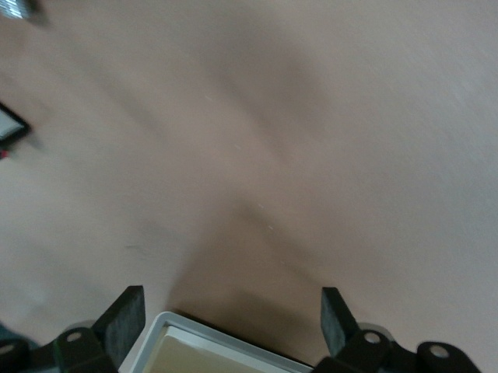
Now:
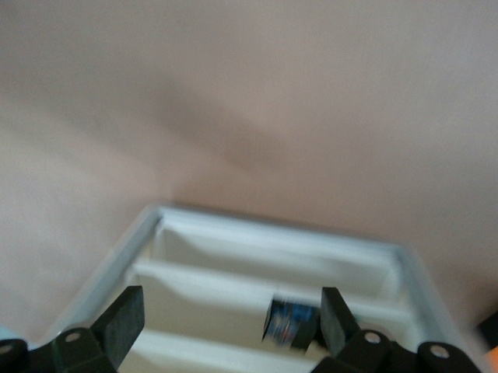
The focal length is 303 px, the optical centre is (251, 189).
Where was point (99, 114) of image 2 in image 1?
[132, 244]
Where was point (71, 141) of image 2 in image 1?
[100, 248]
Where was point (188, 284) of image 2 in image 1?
out of view
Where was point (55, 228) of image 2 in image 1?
[66, 285]
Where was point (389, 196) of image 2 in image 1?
hidden
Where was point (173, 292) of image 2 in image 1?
out of view
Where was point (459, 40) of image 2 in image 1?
[434, 311]
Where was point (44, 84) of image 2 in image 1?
[87, 210]
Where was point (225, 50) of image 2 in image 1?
[256, 253]
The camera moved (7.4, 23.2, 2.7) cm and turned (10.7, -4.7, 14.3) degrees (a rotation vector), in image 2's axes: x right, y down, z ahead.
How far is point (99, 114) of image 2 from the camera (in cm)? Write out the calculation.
In image 1: (132, 244)
Lens distortion: small
Without the rotation = (132, 244) rotated by (-10.7, 4.7, -14.3) degrees = (178, 329)
Parallax in y = 329 - 114 = 215 px
Pixels from centre = 329 - 189 = 140 px
Depth = (focal length * move down - pixels from centre * move ahead) / parallax = (303 * 23.2 - 140 * 2.7) / 215 = (7029.6 - 378) / 215 = 6651.6 / 215 = 30.9 cm
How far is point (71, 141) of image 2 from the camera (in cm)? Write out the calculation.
In image 1: (100, 248)
Lens distortion: small
Without the rotation = (100, 248) rotated by (-10.7, 4.7, -14.3) degrees = (148, 340)
Parallax in y = 340 - 141 = 199 px
Pixels from centre = 340 - 189 = 151 px
Depth = (focal length * move down - pixels from centre * move ahead) / parallax = (303 * 23.2 - 151 * 2.7) / 199 = (7029.6 - 407.7) / 199 = 6621.9 / 199 = 33.3 cm
